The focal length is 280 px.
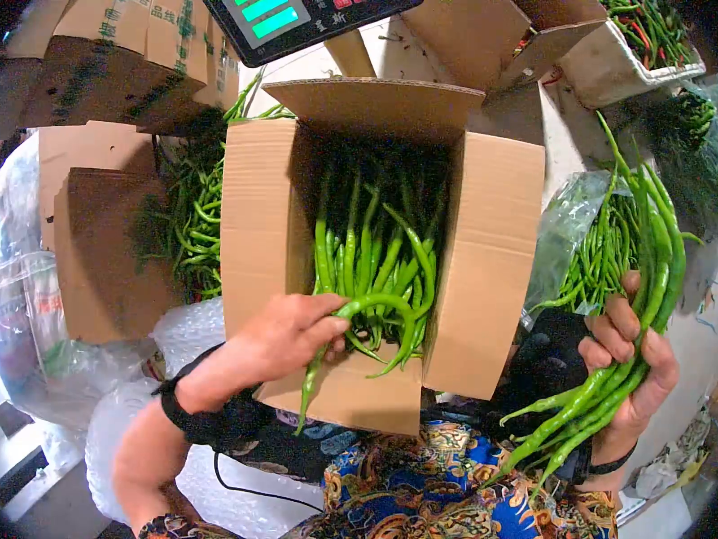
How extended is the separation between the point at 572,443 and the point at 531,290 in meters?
0.339

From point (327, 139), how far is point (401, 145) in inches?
3.97

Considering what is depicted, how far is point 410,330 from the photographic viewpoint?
0.323 metres

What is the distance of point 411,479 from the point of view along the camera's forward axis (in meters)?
0.260

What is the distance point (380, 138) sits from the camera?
342 millimetres

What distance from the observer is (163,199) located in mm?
507

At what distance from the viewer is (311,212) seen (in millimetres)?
346

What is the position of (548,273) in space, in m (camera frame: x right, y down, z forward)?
(0.344, 0.006, 0.413)

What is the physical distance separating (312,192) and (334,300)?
0.507ft

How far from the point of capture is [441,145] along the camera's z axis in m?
0.333

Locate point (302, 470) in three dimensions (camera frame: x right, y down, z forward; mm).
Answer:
(-85, 303, 329)

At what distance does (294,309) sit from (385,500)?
231 millimetres

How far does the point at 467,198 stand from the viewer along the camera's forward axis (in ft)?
0.803

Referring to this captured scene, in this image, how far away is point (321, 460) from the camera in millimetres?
339

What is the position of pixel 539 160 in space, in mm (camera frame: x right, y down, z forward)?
(179, -108, 213)

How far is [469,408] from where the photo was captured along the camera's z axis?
1.210 ft
